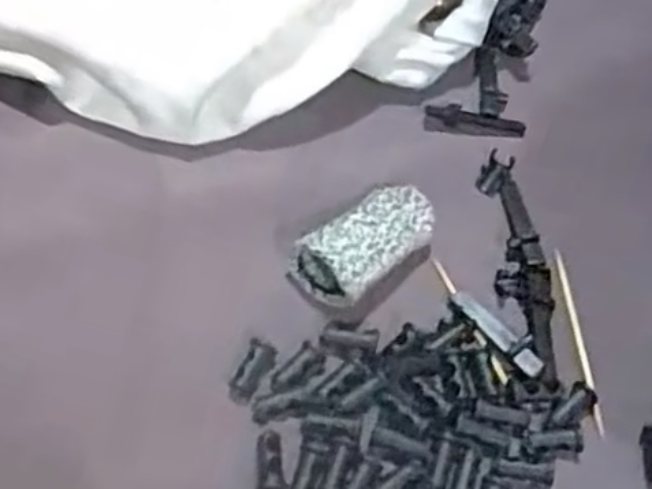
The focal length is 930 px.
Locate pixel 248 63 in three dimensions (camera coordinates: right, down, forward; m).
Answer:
(-0.026, -0.060, 0.307)

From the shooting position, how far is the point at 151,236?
294 millimetres

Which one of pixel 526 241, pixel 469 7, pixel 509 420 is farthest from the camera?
pixel 469 7

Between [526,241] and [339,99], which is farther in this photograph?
[339,99]

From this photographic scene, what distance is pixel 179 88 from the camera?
29.3 centimetres

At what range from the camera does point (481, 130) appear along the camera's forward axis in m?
0.319

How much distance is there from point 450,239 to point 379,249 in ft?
0.107

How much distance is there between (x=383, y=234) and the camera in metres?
0.279

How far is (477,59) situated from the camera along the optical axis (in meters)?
0.334

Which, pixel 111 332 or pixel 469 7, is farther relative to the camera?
pixel 469 7

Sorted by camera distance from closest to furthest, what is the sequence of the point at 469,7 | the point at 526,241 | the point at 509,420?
the point at 509,420
the point at 526,241
the point at 469,7

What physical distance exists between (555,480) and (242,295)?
10.6 cm

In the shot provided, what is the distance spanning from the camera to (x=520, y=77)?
0.336 m

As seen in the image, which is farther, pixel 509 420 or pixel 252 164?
pixel 252 164

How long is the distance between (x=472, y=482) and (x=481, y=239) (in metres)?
0.083

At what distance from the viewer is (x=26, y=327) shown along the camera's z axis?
275mm

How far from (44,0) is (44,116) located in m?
0.038

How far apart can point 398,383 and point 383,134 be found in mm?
95

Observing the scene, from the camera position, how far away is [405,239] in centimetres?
28.1

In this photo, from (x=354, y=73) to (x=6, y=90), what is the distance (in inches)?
4.69

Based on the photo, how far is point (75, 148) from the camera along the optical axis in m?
0.313

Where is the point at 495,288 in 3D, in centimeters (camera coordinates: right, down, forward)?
(5.3, 1.4, 28.8)

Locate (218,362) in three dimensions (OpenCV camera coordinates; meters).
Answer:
(-0.031, 0.034, 0.271)
